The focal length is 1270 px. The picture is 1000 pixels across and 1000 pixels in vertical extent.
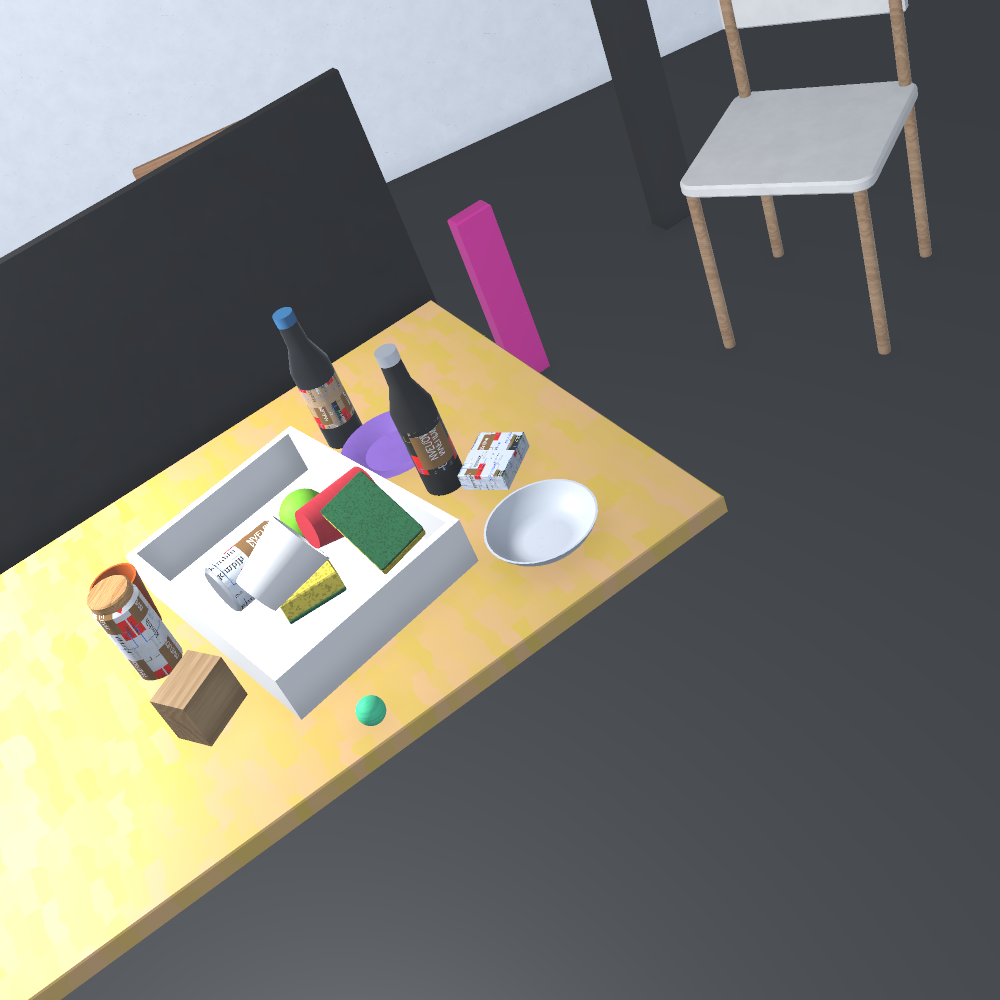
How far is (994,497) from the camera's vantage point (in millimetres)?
2499

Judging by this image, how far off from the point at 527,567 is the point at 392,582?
0.565ft

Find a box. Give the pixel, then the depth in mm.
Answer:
(493, 461), 1722 mm

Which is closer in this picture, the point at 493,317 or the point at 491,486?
the point at 491,486

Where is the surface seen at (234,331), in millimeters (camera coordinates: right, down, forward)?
(-416, -264, 1988)

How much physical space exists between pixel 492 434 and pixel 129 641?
55.6 centimetres

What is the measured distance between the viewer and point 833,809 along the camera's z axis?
211.8 cm

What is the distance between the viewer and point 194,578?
178.5cm

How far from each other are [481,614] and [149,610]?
1.399ft

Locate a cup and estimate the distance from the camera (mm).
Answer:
(279, 565), 1578 mm

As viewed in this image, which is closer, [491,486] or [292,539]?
[292,539]

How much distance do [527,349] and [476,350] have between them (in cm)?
126.7

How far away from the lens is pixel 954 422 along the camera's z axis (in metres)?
2.684

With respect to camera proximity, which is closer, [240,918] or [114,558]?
[114,558]

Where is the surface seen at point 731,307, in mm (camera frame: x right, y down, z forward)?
(590, -491, 3237)

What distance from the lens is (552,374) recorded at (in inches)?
128.87

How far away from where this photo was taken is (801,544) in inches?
101.24

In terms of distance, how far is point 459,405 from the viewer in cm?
189.0

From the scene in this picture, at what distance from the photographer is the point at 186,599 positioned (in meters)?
1.638
